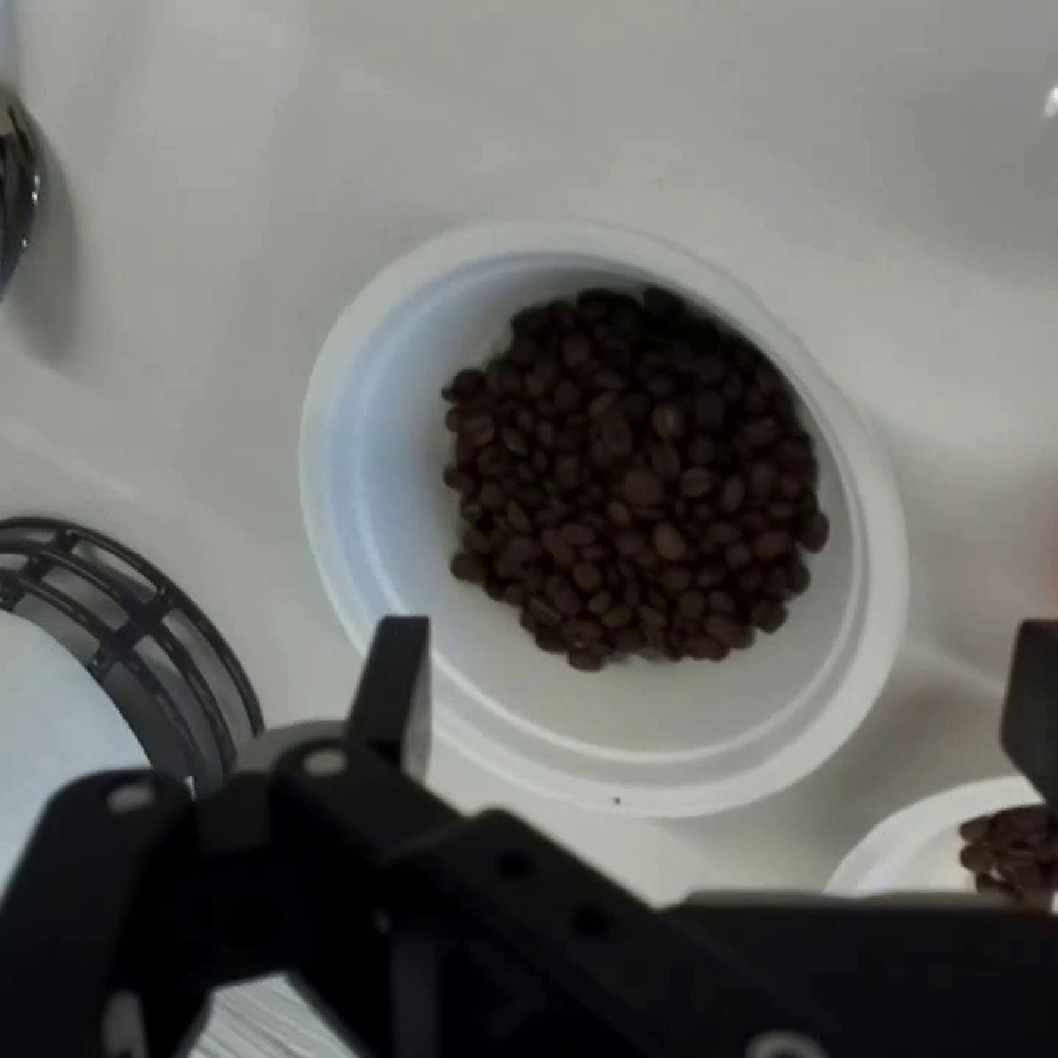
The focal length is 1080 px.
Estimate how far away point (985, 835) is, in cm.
29.2
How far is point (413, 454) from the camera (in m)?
0.299
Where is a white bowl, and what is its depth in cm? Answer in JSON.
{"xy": [645, 736], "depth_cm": 29.0}
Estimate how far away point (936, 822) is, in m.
0.250
